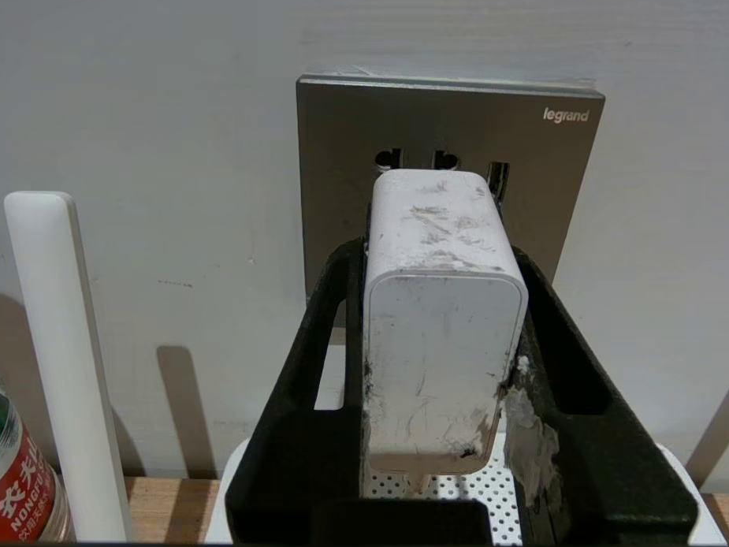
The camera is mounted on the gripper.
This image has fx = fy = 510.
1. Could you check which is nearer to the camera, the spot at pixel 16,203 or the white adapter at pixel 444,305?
The white adapter at pixel 444,305 is closer.
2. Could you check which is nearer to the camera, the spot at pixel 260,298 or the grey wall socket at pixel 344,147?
The grey wall socket at pixel 344,147 is closer.
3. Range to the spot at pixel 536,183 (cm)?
Looks like 15.6 centimetres.
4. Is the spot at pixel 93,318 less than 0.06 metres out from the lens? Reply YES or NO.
NO.
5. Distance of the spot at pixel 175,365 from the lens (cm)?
The camera is 21.6 centimetres from the spot at pixel 175,365.
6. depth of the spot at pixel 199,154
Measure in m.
Somewhere near 0.165 metres.
